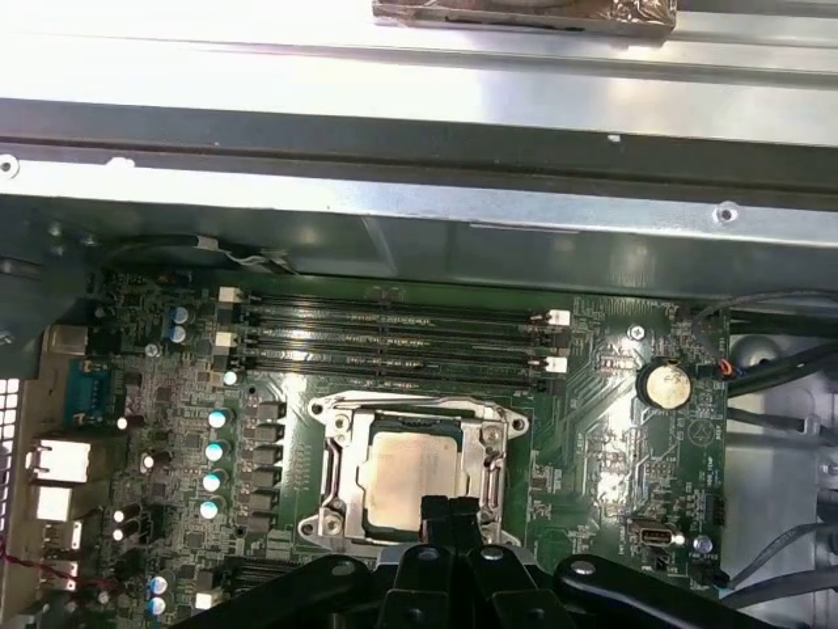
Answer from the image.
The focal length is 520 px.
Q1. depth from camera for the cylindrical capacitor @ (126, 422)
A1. About 23.5 centimeters

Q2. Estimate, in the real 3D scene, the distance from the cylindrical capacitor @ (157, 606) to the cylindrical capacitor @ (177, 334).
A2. About 12.3 centimeters

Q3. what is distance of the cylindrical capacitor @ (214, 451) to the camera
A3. About 23.6 centimeters

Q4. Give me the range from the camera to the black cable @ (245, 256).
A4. About 22.2 centimeters

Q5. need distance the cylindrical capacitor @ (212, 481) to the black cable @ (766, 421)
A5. About 26.6 centimeters

